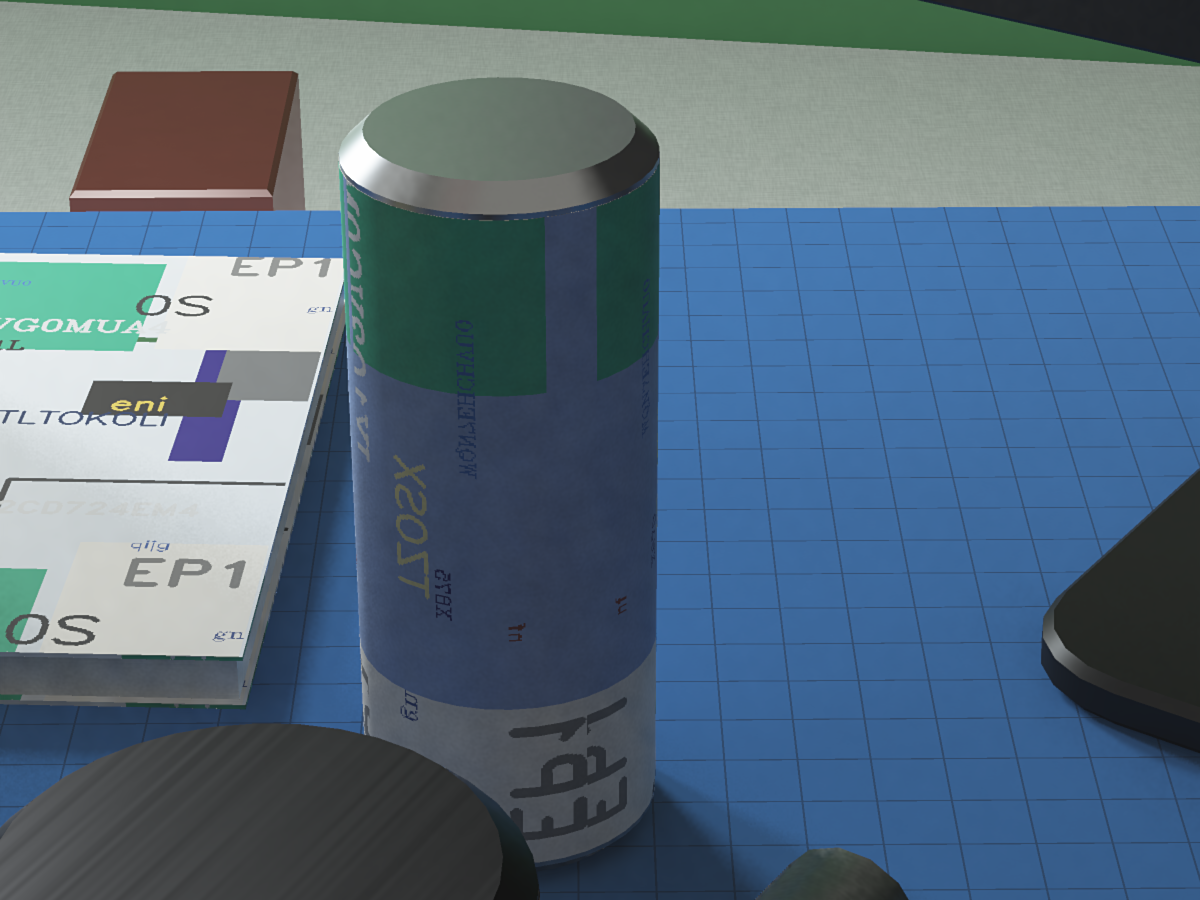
- Which one is more distant from the lens: pixel column 633, row 597 or pixel column 271, row 536?
- pixel column 271, row 536
- How much farther from the viewer is pixel column 334, row 222 than the can @ column 508, row 444?
- about 0.298m
- Of pixel column 1029, row 503 and pixel column 644, row 211, which sits deeper in the scene?
- pixel column 1029, row 503
- Okay, pixel column 75, row 140 versus pixel column 186, row 527: which one's closer to the camera?
- pixel column 186, row 527
- Checking: how far is the can @ column 508, row 444 from pixel column 334, row 222?
- about 0.308m
